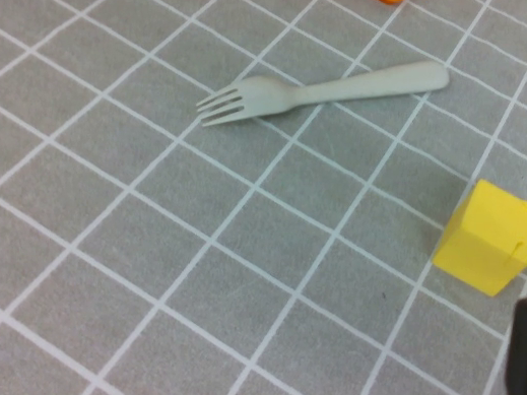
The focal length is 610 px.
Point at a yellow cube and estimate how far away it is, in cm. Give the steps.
Pixel: (489, 237)
Opposite edges: (466, 284), (514, 196)
Span in the image = sqrt((514 - 466)^2 + (284 - 196)^2) = 100 px
Physical span ≈ 4.9 cm
Depth = focal length * physical span / span in the image = 610 * 4.9 / 100 = 29.9 cm
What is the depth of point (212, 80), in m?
0.347
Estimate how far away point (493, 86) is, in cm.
39.2
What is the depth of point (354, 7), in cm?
40.6
